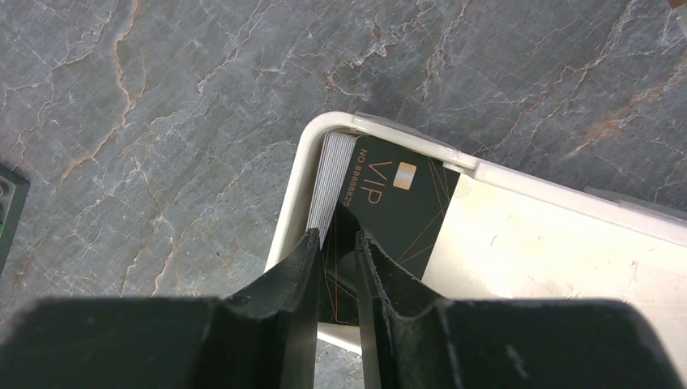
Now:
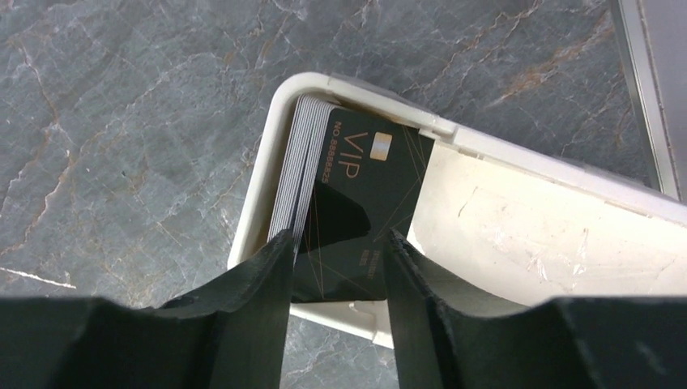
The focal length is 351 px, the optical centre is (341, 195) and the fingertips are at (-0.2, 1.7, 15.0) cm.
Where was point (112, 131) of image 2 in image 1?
[206, 218]
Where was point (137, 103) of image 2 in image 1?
[225, 191]
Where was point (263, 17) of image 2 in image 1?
[331, 103]
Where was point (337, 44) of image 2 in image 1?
[402, 118]
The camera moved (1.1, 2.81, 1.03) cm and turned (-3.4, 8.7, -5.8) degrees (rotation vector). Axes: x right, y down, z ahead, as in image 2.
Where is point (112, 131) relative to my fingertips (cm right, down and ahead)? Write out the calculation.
Match in image 1: (206, 218)
Lens distortion: small
Corrected for the turn = (206, 218) rotated by (3.4, -8.7, 5.8) degrees = (140, 180)
Parallax in y = 180 - 131 = 49 px
Pixels from centre = 180 - 195 = -15 px
Depth = (focal length * move down - pixels from centre * move ahead) / parallax = (351 * 2.81 - (-15) * 1.03) / 49 = (986.31 - (-15.45)) / 49 = 1001.76 / 49 = 20.4 cm
Right of the camera: about -13.5 cm
Down from the camera: about -3.8 cm
From the fingertips = (right, down, depth) - fingertips = (-13.5, -3.8, 20.4) - (-0.2, 1.7, 15.0) = (-13.3, -5.5, 5.4) cm
Would the fingertips close on that exact spot? no
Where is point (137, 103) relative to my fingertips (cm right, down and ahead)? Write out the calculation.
Match in image 1: (225, 191)
Lens distortion: small
Corrected for the turn = (225, 191) rotated by (3.4, -8.7, 5.8) degrees = (164, 154)
Parallax in y = 154 - 103 = 51 px
Pixels from centre = 154 - 195 = -41 px
Depth = (focal length * move down - pixels from centre * move ahead) / parallax = (351 * 2.81 - (-41) * 1.03) / 51 = (986.31 - (-42.23)) / 51 = 1028.54 / 51 = 20.2 cm
Right of the camera: about -11.9 cm
Down from the camera: about -5.4 cm
From the fingertips = (right, down, depth) - fingertips = (-11.9, -5.4, 20.2) - (-0.2, 1.7, 15.0) = (-11.7, -7.1, 5.2) cm
Would the fingertips close on that exact spot? no
